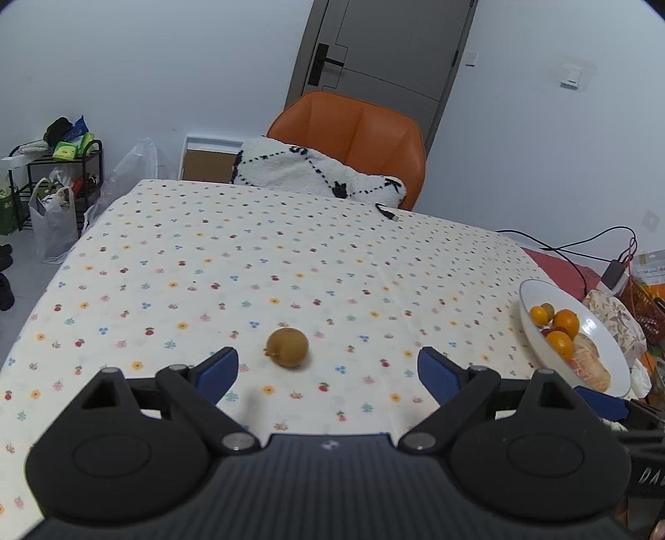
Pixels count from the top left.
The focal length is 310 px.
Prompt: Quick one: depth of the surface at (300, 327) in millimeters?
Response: 237mm

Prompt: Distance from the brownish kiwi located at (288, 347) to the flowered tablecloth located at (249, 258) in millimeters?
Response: 130mm

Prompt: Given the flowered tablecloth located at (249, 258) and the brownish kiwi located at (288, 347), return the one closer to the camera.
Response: the brownish kiwi

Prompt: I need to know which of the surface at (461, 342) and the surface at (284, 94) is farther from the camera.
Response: the surface at (284, 94)

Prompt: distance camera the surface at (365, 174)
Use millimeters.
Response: 829mm

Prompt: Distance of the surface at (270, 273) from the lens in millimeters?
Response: 282mm

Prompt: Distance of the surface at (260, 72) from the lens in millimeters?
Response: 1259mm

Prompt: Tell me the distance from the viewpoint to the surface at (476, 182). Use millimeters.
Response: 1308mm

